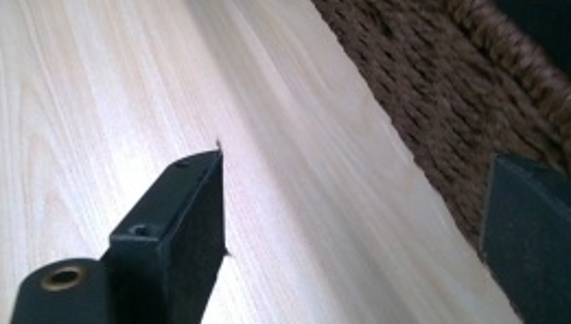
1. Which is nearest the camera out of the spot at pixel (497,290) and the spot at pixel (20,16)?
spot at pixel (497,290)
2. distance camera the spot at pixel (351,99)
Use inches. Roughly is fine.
10
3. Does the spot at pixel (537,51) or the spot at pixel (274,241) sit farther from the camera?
spot at pixel (274,241)
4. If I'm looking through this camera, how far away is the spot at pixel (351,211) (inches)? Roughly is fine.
9
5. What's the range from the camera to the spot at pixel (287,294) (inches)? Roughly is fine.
8
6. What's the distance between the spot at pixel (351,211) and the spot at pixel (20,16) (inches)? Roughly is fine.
10
